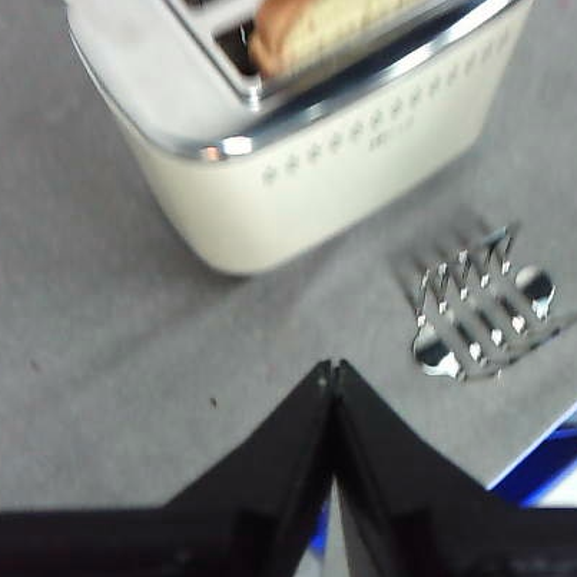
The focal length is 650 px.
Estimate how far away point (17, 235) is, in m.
0.481
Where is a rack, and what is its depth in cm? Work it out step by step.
Location: (486, 312)
Edge pixels: (411, 352), (543, 269)
Apparent span = √((543 − 411)² + (352 − 269)²) = 156 px
Actual span ≈ 11.7 cm
Distance = focal length × actual span ÷ apparent span = 650 × 11.7 ÷ 156 = 48.7 cm
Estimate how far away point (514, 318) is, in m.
0.460
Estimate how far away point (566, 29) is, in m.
0.564
